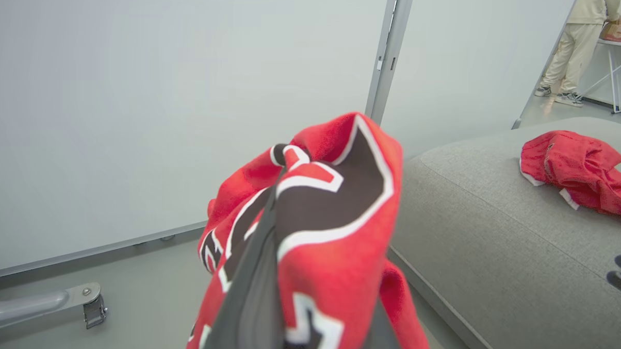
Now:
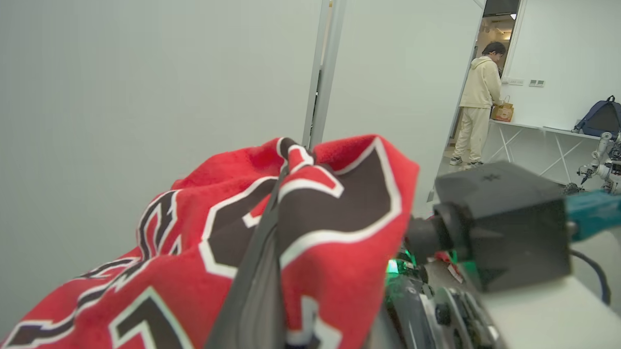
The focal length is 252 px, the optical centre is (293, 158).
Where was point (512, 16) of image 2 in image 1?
out of view
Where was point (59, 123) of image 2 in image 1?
[123, 27]
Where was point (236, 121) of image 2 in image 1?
[303, 24]
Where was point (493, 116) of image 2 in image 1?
[603, 35]
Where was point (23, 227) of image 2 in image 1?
[107, 138]
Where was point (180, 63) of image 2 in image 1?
out of view
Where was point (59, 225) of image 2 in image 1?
[138, 137]
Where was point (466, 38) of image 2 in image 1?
out of view
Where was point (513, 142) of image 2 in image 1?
out of view
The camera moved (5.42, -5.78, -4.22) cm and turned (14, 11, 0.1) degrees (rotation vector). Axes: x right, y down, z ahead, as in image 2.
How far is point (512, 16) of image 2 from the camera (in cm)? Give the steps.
In image 1: out of view, so can't triangulate
Estimated depth ≈ 337.2 cm
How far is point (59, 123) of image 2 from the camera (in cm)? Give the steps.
In image 1: (123, 27)
Lens distortion: too large to triangulate
Estimated depth ≈ 42.5 cm
